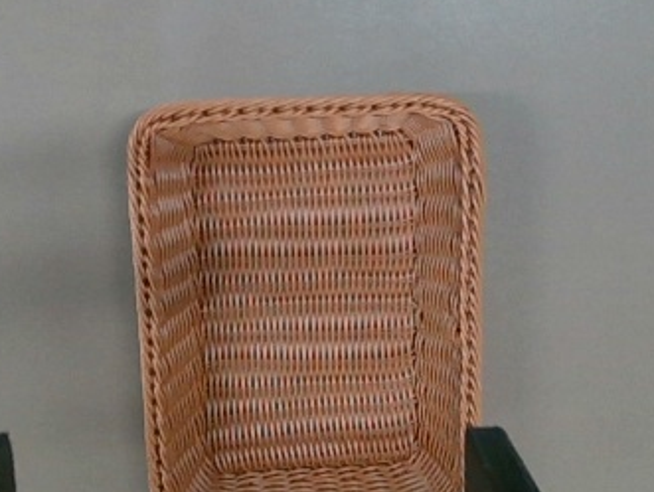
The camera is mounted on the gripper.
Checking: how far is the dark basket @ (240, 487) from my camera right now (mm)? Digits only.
631
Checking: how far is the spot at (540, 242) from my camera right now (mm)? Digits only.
601
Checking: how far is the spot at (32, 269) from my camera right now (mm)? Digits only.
593
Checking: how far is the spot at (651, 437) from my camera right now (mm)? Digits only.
647
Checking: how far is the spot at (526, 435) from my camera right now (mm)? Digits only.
644
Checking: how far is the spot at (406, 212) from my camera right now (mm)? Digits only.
588
